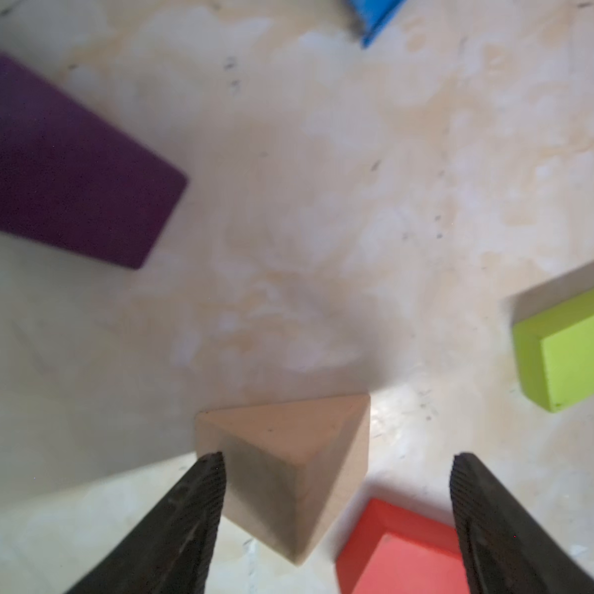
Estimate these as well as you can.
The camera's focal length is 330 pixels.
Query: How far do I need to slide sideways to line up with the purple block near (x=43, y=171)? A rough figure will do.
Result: 2 inches left
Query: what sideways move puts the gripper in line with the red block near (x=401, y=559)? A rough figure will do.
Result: 1 inch right
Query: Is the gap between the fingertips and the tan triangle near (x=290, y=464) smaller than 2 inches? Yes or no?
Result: yes
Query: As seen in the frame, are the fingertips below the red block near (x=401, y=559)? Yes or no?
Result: no
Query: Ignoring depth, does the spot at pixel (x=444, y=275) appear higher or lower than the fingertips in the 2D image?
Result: higher
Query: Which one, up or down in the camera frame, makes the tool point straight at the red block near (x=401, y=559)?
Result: down
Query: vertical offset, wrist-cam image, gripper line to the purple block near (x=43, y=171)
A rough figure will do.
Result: 3 inches up
